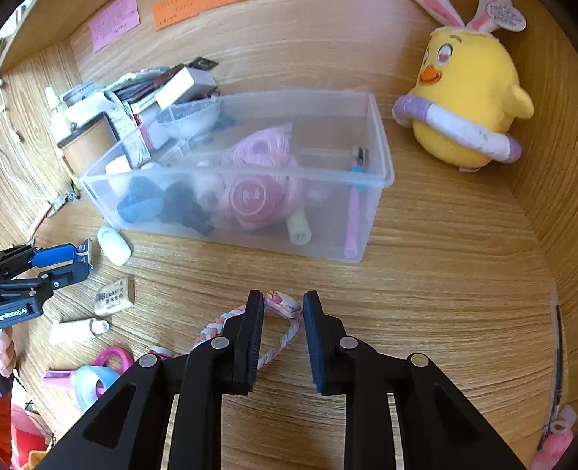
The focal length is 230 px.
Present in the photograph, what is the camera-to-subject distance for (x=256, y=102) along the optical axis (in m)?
0.23

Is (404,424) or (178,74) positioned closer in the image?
(404,424)

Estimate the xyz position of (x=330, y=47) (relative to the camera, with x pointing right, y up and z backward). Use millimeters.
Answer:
(62, 267, -253)

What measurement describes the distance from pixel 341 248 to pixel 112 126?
0.39 meters

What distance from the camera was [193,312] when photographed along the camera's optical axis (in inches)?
5.71

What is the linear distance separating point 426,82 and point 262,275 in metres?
0.25

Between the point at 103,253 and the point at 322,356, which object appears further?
the point at 103,253

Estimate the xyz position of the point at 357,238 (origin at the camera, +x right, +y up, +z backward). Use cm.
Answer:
(4.1, -0.2, -13.7)

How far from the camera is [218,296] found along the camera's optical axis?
0.15 meters

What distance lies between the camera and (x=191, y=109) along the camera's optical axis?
25.0cm

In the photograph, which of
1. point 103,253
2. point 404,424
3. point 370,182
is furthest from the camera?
point 103,253

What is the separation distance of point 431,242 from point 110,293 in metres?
0.26

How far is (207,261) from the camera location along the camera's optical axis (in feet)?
0.57

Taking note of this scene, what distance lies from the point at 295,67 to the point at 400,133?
181 mm

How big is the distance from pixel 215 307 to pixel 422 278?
0.469 ft

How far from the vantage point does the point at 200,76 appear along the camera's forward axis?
0.28 m

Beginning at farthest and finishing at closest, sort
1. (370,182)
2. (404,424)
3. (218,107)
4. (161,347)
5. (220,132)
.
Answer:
(220,132), (218,107), (161,347), (370,182), (404,424)

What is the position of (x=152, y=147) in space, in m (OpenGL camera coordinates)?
(-0.168, 0.110, -0.241)

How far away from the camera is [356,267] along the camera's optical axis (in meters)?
0.16

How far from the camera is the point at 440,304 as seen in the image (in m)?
0.13

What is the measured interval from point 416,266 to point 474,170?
0.17 metres

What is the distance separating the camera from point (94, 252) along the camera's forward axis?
0.20 metres

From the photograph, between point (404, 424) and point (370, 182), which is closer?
point (404, 424)
